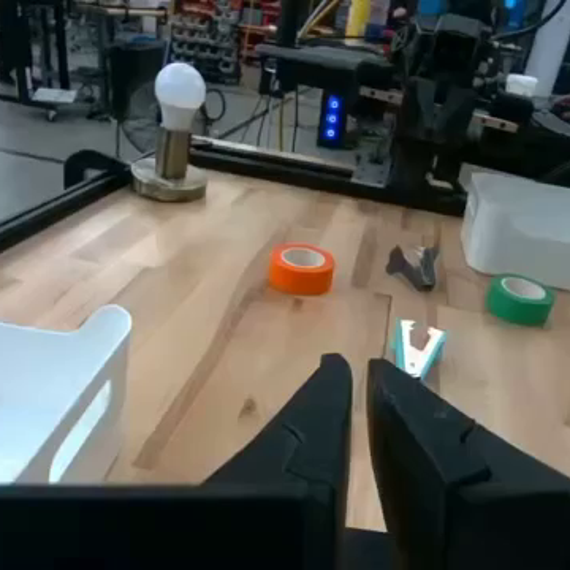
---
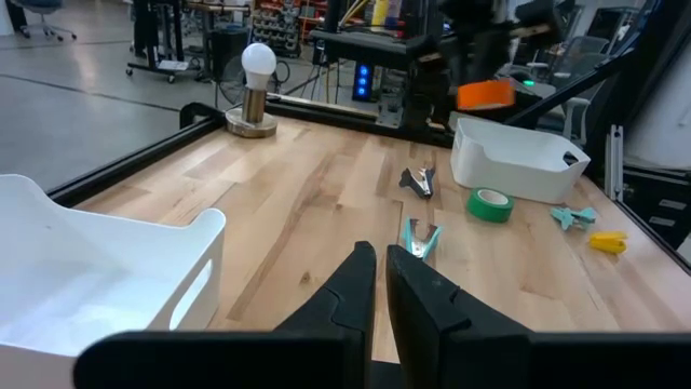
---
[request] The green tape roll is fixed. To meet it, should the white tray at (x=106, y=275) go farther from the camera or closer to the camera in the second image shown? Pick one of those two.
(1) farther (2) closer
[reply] (1)
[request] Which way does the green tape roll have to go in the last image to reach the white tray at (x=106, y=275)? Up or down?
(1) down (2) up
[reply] (1)
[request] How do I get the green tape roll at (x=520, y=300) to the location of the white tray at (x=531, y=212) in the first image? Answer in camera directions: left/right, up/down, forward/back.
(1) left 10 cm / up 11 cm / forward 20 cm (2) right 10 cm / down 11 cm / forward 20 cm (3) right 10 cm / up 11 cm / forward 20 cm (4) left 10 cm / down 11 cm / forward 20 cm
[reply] (3)
